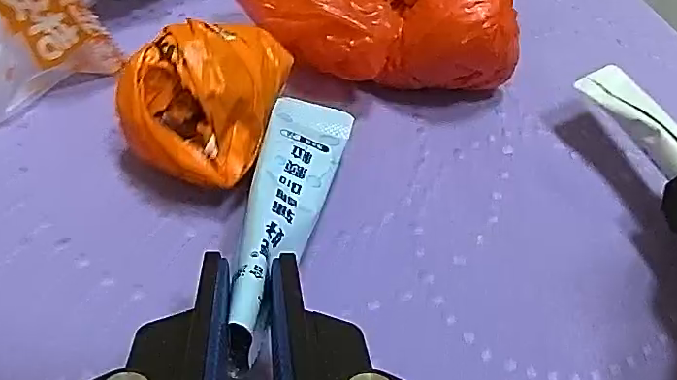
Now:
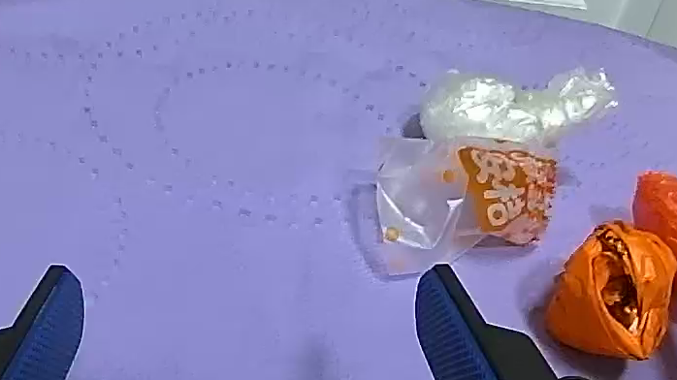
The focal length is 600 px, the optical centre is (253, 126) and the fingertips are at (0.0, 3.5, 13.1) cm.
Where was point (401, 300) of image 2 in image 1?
out of view
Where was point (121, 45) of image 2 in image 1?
out of view
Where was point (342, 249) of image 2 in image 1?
out of view
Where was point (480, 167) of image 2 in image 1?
[12, 5]
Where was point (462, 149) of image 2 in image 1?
out of view
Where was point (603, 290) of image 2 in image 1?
[167, 108]
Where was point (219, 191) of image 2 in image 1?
out of view
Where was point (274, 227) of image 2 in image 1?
out of view
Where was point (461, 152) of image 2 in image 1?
out of view
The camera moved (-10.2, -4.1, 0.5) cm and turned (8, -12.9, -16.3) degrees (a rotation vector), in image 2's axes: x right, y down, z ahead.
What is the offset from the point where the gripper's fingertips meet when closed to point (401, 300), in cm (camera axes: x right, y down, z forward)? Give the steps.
Match in image 1: out of view, so can't triangulate
Estimated depth ≈ 18.8 cm
Right of the camera ≈ 4.9 cm
Down from the camera ≈ 5.7 cm
From the fingertips = (right, down, depth) − fingertips = (4.9, 5.7, 18.8) − (0.0, 3.5, 13.1) = (4.9, 2.2, 5.7) cm
Between the fingers? no
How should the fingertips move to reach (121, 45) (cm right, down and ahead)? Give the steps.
Match in image 1: out of view, so can't triangulate
Estimated depth ≈ 28.5 cm
Right of the camera ≈ -6.4 cm
Down from the camera ≈ -4.0 cm
From the fingertips = (right, down, depth) − fingertips = (-6.4, -4.0, 28.5) − (0.0, 3.5, 13.1) = (-6.4, -7.5, 15.4) cm
Between the fingers? no
